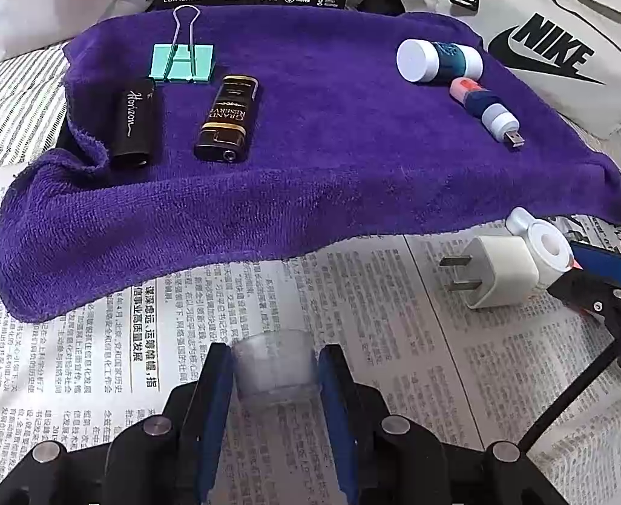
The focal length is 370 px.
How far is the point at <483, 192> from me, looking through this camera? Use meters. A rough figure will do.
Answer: 0.17 meters
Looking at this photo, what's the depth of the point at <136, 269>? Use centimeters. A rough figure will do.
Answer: 13 centimeters
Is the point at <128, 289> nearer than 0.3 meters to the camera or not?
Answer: yep
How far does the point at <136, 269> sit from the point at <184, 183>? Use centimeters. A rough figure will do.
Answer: 4 centimeters
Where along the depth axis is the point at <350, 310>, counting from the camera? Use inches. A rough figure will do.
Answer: 6 inches
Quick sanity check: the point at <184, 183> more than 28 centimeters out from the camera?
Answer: nope
